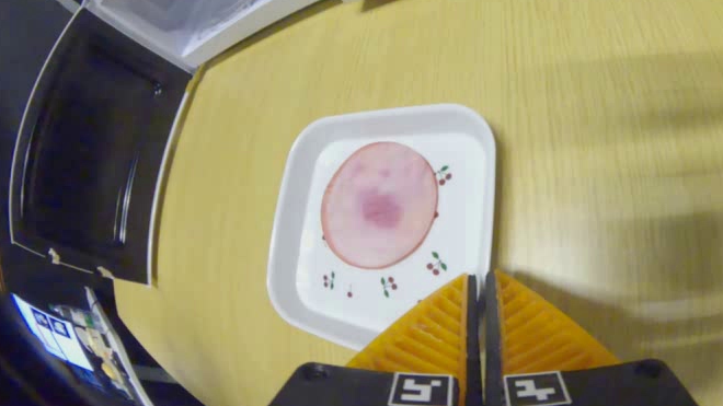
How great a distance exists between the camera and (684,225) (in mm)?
102

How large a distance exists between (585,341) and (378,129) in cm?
16.6

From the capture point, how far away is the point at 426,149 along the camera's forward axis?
187mm

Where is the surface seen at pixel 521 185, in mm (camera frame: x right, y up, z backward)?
(76, 8, -155)

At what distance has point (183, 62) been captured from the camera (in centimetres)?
42.2

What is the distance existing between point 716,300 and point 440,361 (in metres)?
0.12

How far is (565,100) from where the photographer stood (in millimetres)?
147

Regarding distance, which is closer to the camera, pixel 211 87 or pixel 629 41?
pixel 629 41

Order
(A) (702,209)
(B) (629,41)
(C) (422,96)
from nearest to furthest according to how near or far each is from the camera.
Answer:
1. (A) (702,209)
2. (B) (629,41)
3. (C) (422,96)

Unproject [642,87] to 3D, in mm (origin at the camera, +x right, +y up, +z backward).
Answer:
(135, 61, -121)

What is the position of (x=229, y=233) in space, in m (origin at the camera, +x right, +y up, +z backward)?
(-0.119, -0.034, -0.295)

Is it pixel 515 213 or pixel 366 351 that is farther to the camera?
pixel 515 213

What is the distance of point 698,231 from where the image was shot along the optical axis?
9.7 cm

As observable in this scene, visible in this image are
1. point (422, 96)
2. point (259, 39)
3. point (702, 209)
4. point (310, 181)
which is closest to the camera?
point (702, 209)

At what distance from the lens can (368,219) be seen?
200 mm

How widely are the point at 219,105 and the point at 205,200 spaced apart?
126 millimetres

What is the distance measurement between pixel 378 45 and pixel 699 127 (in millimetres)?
224

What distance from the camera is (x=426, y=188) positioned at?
0.18m

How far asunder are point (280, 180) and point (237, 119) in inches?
4.71

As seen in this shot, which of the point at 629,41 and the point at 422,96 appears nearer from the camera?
the point at 629,41

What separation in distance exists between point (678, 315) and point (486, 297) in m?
0.09

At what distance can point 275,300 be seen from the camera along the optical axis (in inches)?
8.47

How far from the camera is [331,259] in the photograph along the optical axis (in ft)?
0.70
